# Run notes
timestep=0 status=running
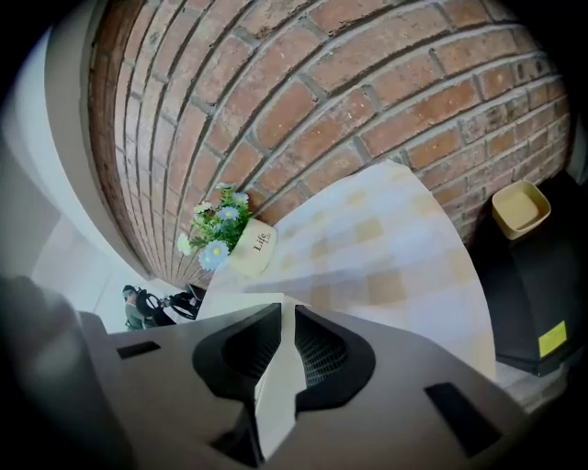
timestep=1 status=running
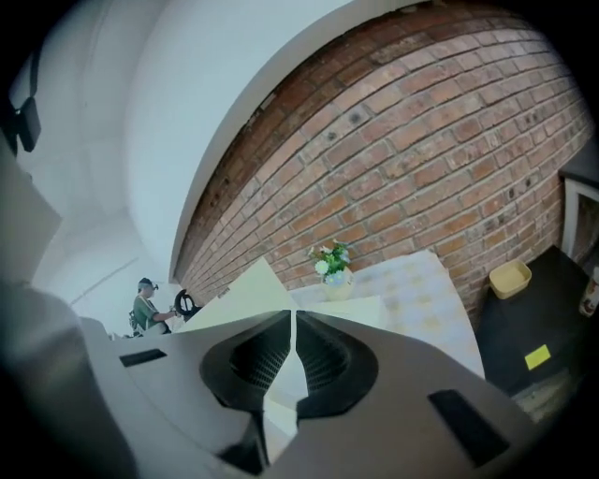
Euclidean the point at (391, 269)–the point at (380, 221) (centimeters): 15.8
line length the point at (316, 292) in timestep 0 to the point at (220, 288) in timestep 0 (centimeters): 42.7
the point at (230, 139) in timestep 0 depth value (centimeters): 19.8
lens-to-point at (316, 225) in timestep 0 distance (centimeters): 23.2
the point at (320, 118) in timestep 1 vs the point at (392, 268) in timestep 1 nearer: point at (320, 118) in timestep 1
